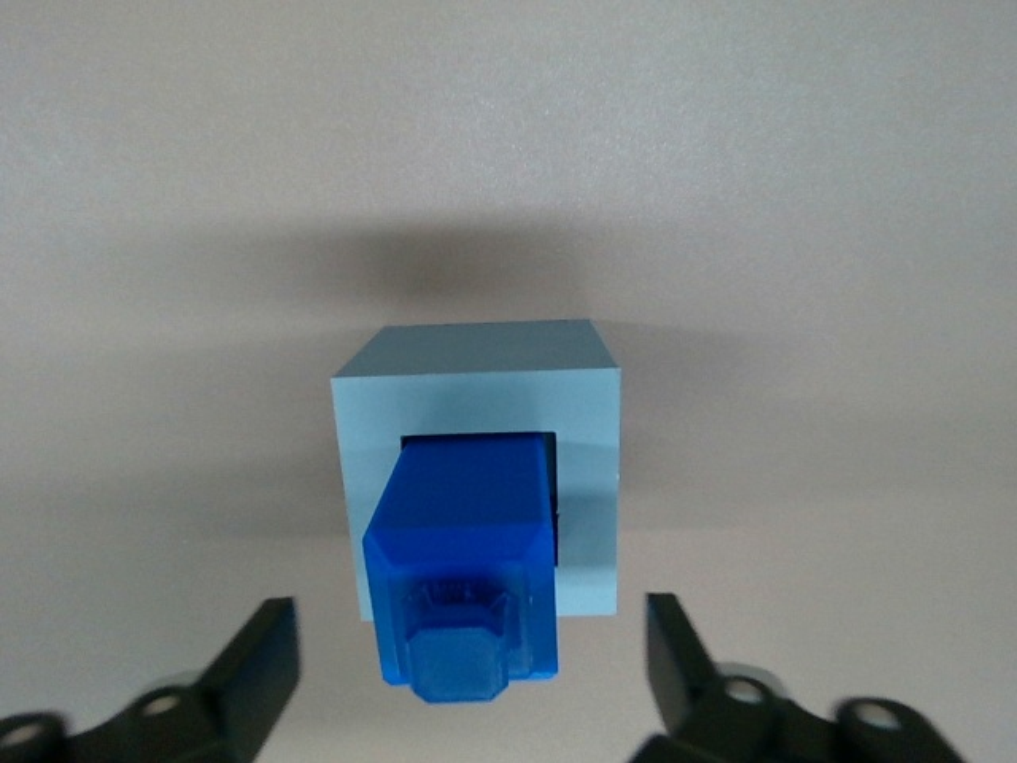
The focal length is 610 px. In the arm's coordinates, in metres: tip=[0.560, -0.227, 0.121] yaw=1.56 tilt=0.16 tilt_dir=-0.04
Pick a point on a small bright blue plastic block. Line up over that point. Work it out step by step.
Small bright blue plastic block: at (463, 557)
Where the gripper would land: (477, 592)
Offset right in the image ≈ -0.002 m
Offset up in the image ≈ 0.017 m
Image right, in the arm's axes = (cos(yaw), sin(yaw)) = (cos(1.56), sin(1.56)) = (0.011, 1.000)
Image up, in the arm's axes = (-sin(yaw), cos(yaw)) = (-1.000, 0.011)
Move = offset right · image right + offset up · image up = -0.002 · (0.011, 1.000) + 0.017 · (-1.000, 0.011) = (-0.017, -0.002) m
Target = tip + move = (0.560, -0.227) + (-0.017, -0.002) = (0.543, -0.229) m
Distance to move = √((-0.017)² + (-0.002)²) = 0.017 m
Lined up to begin with (within 0.02 m)? 0.017 < 0.02, so yes
